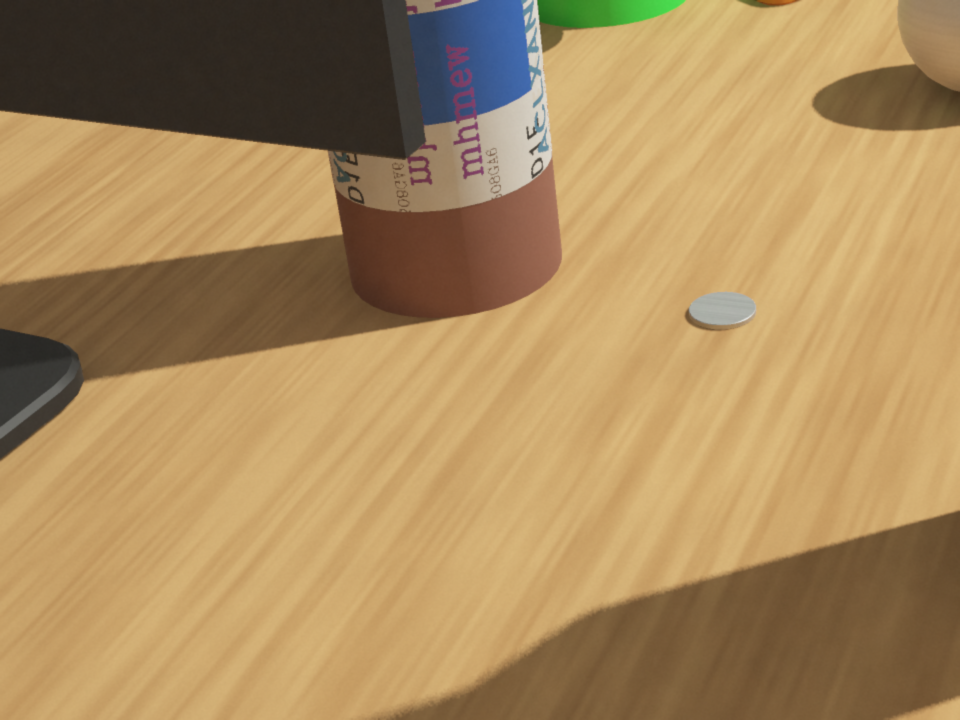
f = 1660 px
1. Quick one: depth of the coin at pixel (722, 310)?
54 cm
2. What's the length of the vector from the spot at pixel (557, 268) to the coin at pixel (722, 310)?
7 cm
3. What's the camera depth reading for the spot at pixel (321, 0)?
32 cm
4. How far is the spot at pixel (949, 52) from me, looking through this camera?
64 cm
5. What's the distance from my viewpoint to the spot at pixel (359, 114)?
33 cm
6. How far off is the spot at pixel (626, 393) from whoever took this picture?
51 cm
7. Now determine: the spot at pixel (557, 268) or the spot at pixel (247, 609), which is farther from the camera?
the spot at pixel (557, 268)
